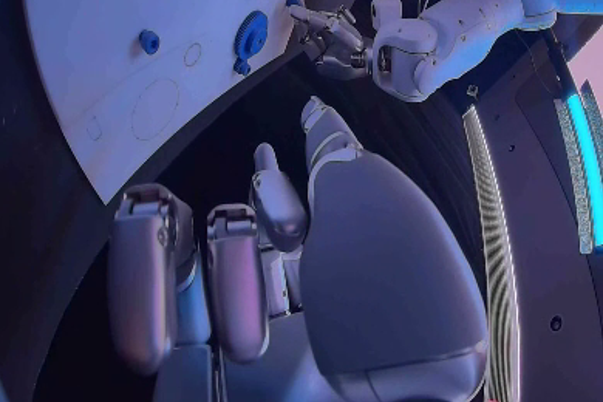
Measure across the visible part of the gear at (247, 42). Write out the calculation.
Actual span ~ 7.6 cm
Edge pixels: (234, 70), (262, 15)
Span in pixels = sqrt((262 - 234)**2 + (70 - 15)**2) = 62 px
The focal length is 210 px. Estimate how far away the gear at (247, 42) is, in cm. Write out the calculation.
Distance from the camera = focal length * actual span / span in pixels = 210 * 7.6 / 62 = 25.7 cm
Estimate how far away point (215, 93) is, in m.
0.275
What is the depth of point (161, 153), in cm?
23.0
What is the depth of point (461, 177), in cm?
158.7
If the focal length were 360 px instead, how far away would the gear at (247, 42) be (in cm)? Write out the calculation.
Distance from the camera = focal length * actual span / span in pixels = 360 * 7.6 / 62 = 44.1 cm
